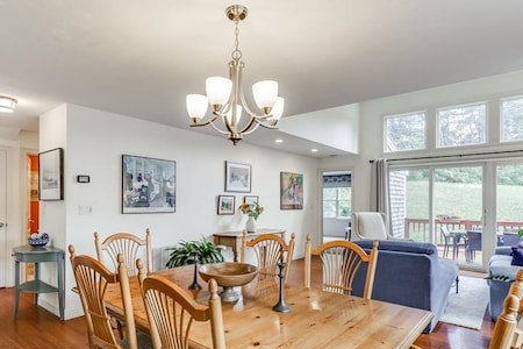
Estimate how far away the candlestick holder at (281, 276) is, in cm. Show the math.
Opposite edges: (281, 257), (281, 312)
Real span ≈ 28.2 cm
Span in pixels = 312 - 257 = 55 px
Focal length ≈ 330 px
Distance = focal length · real span / span in pixels = 330 · 28.2 / 55 = 169.2 cm
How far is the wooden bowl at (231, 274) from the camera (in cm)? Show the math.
Opposite edges: (198, 274), (257, 271)
Real span ≈ 34.6 cm
Span in pixels = √((257 - 198)² + (274 - 271)²) = 59 px
Distance = focal length · real span / span in pixels = 330 · 34.6 / 59 = 193.5 cm
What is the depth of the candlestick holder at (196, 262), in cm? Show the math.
Opposite edges: (197, 252), (194, 290)
Real span ≈ 24.6 cm
Span in pixels = √((197 - 194)² + (290 - 252)²) = 38 px
Distance = focal length · real span / span in pixels = 330 · 24.6 / 38 = 213.6 cm
